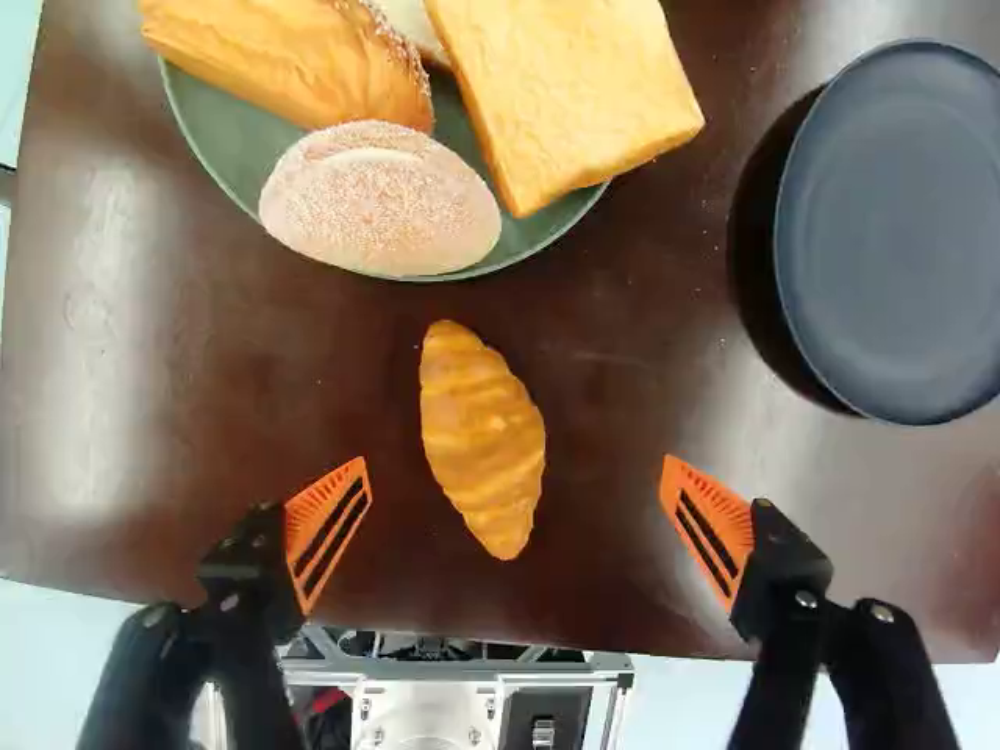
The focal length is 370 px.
What's the depth of the empty plate seen at [899, 235] in this frame (centimeters)? Digits only.
25.1
From the camera's point of view, which is nearer: the seeded roll or the croissant?
seeded roll
Can you estimate how wide the seeded roll actually is (centimeters)? Digits only.
6.4
